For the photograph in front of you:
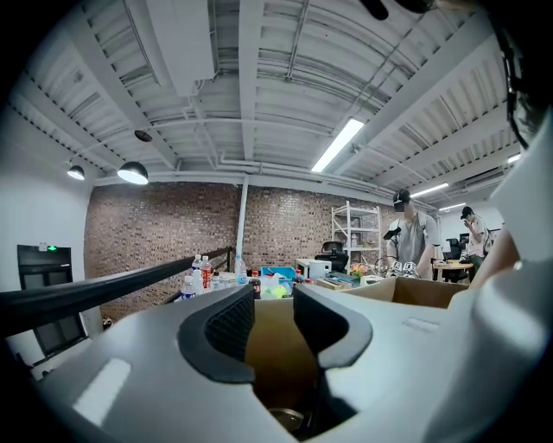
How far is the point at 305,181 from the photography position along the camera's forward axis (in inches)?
121.76

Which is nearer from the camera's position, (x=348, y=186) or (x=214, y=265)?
(x=214, y=265)

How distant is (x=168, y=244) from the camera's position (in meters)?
2.369

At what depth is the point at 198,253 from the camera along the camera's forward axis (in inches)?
97.30

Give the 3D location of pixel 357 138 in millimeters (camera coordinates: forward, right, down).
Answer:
(1799, 1382, -1388)

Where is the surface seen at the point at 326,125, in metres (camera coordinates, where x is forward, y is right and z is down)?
(1.745, 0.803, -1.529)

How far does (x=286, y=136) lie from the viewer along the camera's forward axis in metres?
2.103

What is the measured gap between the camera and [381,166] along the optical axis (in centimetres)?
256.7

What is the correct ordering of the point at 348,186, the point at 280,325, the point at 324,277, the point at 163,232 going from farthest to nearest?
the point at 348,186, the point at 163,232, the point at 324,277, the point at 280,325

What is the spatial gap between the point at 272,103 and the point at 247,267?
2.899 m

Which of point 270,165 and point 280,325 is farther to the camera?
point 270,165

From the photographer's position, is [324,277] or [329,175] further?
[329,175]

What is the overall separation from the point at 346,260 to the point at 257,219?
1861 mm

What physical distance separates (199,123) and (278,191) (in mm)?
2046

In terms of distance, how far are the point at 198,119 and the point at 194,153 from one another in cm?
152.4

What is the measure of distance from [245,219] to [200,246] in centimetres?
112.1

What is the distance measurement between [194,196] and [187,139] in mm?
1221

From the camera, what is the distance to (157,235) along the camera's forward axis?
234.2 cm

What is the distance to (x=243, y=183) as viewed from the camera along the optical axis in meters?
2.772

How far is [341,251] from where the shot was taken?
1767 millimetres

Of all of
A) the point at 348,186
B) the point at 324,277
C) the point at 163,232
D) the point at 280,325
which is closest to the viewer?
the point at 280,325

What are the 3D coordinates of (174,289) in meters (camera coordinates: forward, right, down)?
(2.153, -2.128, 1.457)

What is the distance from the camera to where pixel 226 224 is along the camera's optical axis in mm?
2662
